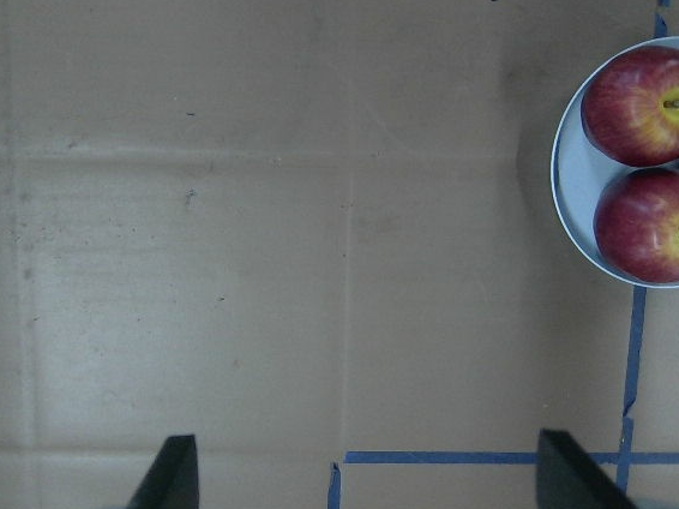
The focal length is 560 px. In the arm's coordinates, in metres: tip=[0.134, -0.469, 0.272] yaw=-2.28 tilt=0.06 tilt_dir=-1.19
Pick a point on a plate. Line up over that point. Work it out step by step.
Plate: pixel (582, 172)
Going straight down, the gripper lands at: (332, 302)
Offset right in the image ≈ 0.190 m
Offset up in the image ≈ 0.095 m
Image right, in the arm's axes = (cos(yaw), sin(yaw)) = (cos(-2.28), sin(-2.28)) = (-0.651, -0.759)
Image up, in the arm's axes = (-sin(yaw), cos(yaw)) = (0.759, -0.651)
Move = offset right × image right + offset up × image up = 0.190 × (-0.651, -0.759) + 0.095 × (0.759, -0.651) = (-0.052, -0.206) m
New position = tip + move = (0.134, -0.469) + (-0.052, -0.206) = (0.082, -0.675) m
Distance to move = √((-0.052)² + (-0.206)²) = 0.212 m
Already lined up (within 0.02 m)? 0.212 ≥ 0.02, so no
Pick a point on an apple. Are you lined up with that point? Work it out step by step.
Apple: pixel (644, 101)
Going straight down, the gripper lands at: (332, 302)
Offset right in the image ≈ 0.199 m
Offset up in the image ≈ 0.134 m
Image right, in the arm's axes = (cos(yaw), sin(yaw)) = (cos(-2.28), sin(-2.28)) = (-0.651, -0.759)
Image up, in the arm's axes = (-sin(yaw), cos(yaw)) = (0.759, -0.651)
Move = offset right × image right + offset up × image up = 0.199 × (-0.651, -0.759) + 0.134 × (0.759, -0.651) = (-0.028, -0.238) m
New position = tip + move = (0.134, -0.469) + (-0.028, -0.238) = (0.106, -0.707) m
Distance to move = √((-0.028)² + (-0.238)²) = 0.240 m
Lined up (within 0.02 m)? 0.240 ≥ 0.02, so no
